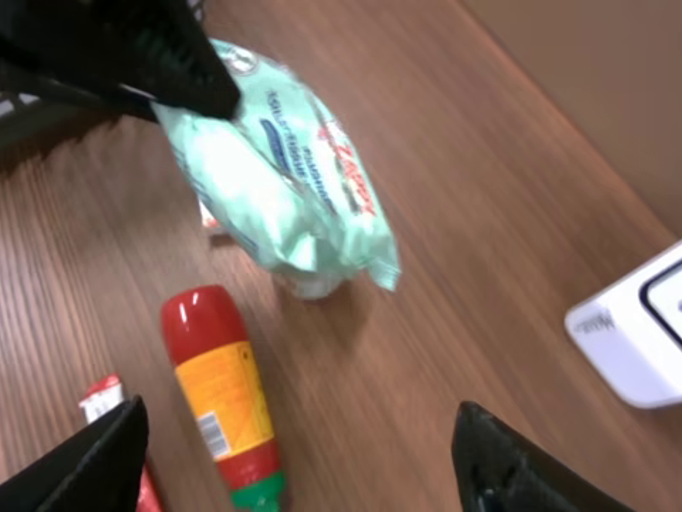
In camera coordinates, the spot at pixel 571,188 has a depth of 47.4 centimetres.
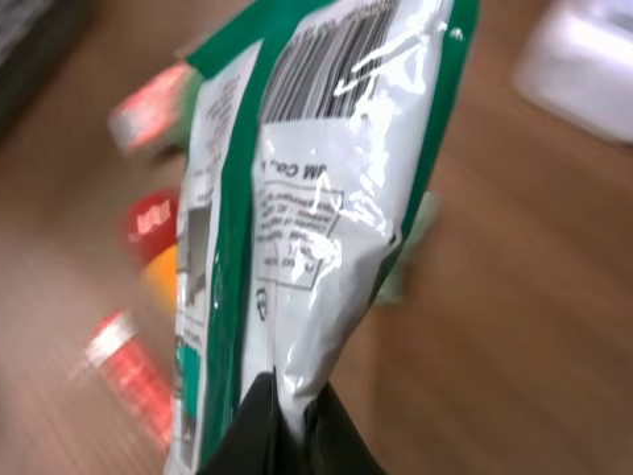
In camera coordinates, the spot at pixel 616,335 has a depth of 28.2 centimetres.
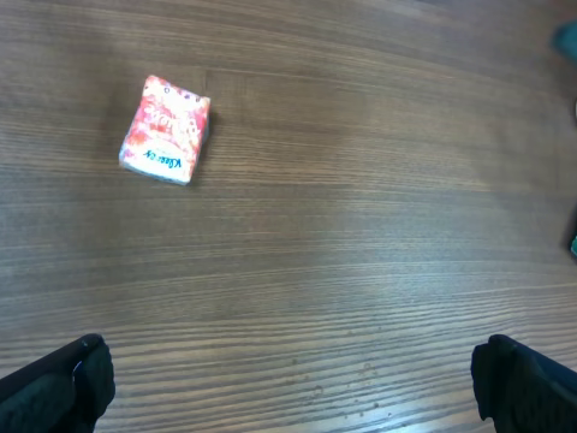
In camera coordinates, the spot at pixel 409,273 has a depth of 40.8 centimetres.
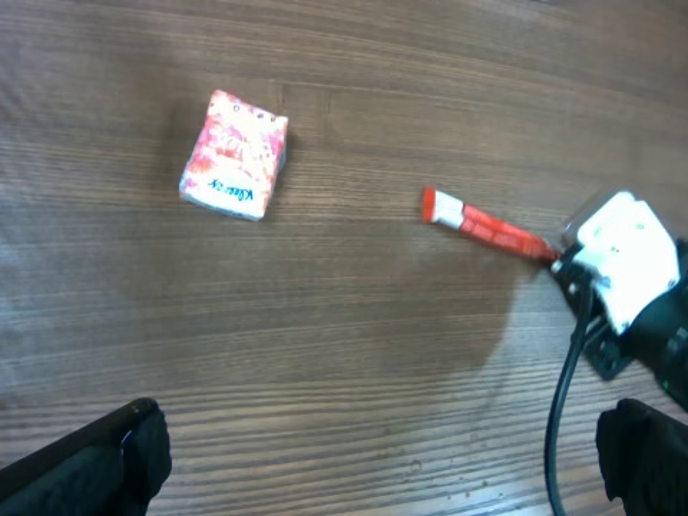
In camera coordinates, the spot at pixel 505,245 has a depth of 39.2 centimetres.
